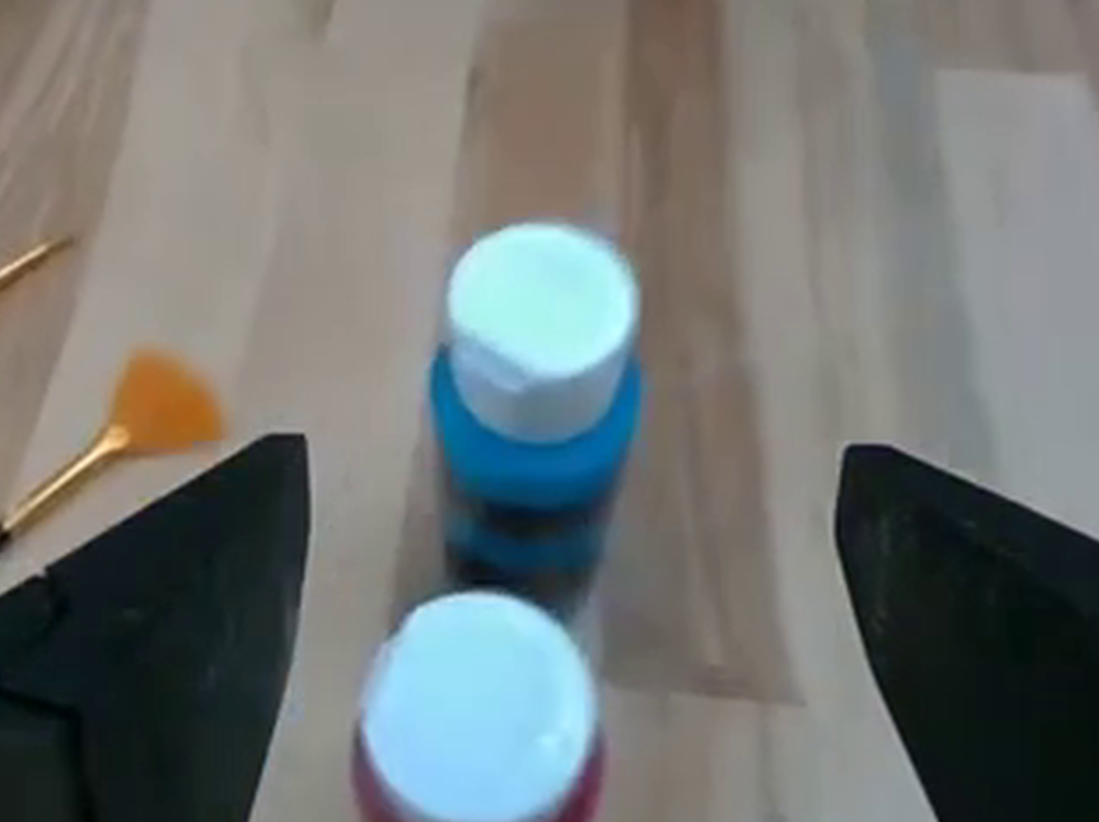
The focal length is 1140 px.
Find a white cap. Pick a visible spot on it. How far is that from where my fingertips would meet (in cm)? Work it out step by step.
Where the fingertips would meet: at (583, 485), depth ~ 10.9 cm
White cap: at (477, 725), depth ~ 12.7 cm
Forward = object depth - fingertip depth = 12.7 - 10.9 = 1.8 cm
Right of the fingertips ~ -1.0 cm
Down from the fingertips ~ 3.0 cm
Straight-line distance = sqrt(forward**2 + right**2 + down**2) = sqrt(1.8**2 + (-1.0)**2 + 3.0**2) = 3.6 cm
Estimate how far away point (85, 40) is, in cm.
33.3
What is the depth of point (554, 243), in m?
0.17
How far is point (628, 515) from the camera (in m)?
0.25
